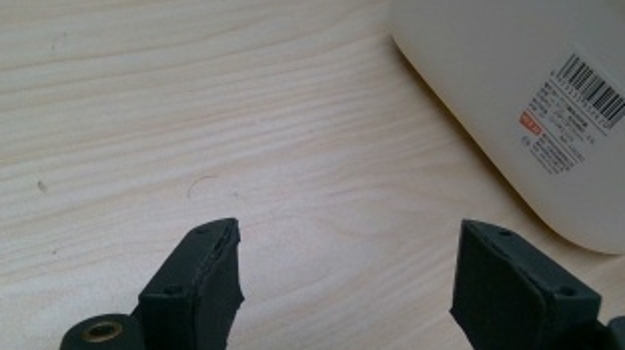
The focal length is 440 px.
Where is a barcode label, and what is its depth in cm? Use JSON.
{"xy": [575, 75], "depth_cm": 13.3}
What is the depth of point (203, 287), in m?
0.075
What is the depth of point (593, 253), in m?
0.175
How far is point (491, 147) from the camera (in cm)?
17.5
